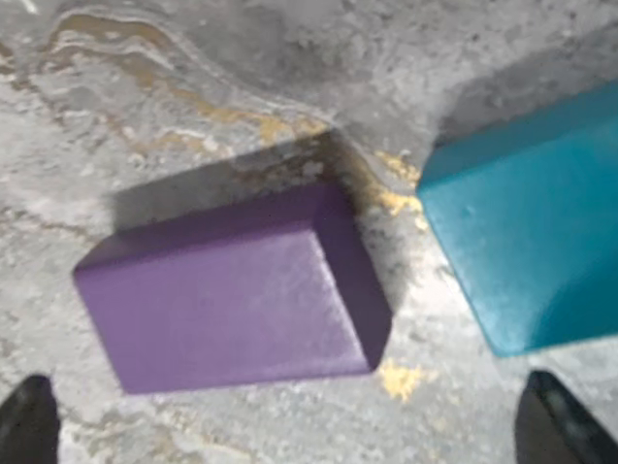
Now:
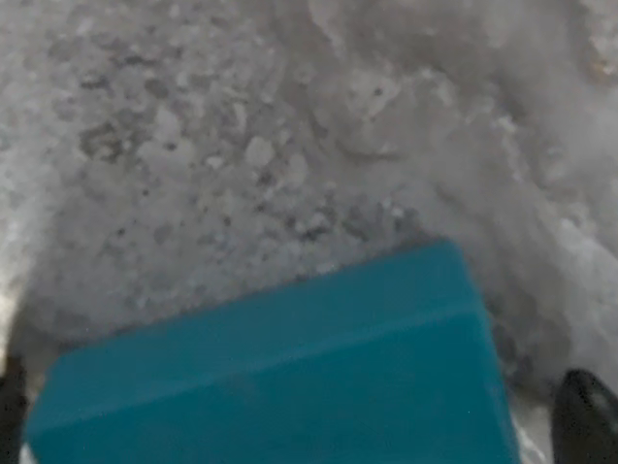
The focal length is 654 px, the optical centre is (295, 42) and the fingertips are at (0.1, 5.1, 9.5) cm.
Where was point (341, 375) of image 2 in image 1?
out of view
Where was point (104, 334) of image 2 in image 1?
[470, 131]
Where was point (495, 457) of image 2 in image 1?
out of view
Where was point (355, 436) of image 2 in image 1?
out of view
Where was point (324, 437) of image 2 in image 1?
out of view
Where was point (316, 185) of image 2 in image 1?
out of view
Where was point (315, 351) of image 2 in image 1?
out of view
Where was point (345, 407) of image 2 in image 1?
out of view
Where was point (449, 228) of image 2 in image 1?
out of view
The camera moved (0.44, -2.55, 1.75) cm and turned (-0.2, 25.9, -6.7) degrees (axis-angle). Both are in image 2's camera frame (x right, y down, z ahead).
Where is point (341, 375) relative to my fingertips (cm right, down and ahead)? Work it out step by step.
Same point in image 1: out of view, so can't triangulate
Estimated depth ≈ 8.2 cm
Right of the camera ≈ 0.6 cm
Down from the camera ≈ 3.9 cm
Offset = (right, down, depth) − fingertips = (0.6, 3.9, 8.2) − (0.1, 5.1, 9.5) = (0.5, -1.2, -1.3) cm
Would the fingertips close on that exact spot? maybe
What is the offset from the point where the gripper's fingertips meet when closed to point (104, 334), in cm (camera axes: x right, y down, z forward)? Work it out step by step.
Same point in image 1: (470, 131)
Lens distortion: small
With the camera's turn undone = (470, 131) rotated by (0.2, -25.9, 6.7) degrees = (158, 130)
Shift in y = 130 − 334 = -204 px
Pixels from centre = 130 − 42 = 88 px
Depth = (focal length × move down − pixels from centre × move ahead) / shift = (654 × (-2.55) − 88 × 1.75) / (-204) = (-1667.7 − 154) / (-204) = -1821.7 / (-204) = 8.9 cm
Right of the camera ≈ -2.6 cm
Down from the camera ≈ 3.7 cm
Offset = (right, down, depth) − fingertips = (-2.6, 3.7, 8.9) − (0.1, 5.1, 9.5) = (-2.7, -1.4, -0.6) cm
Would the fingertips close on that exact spot? maybe
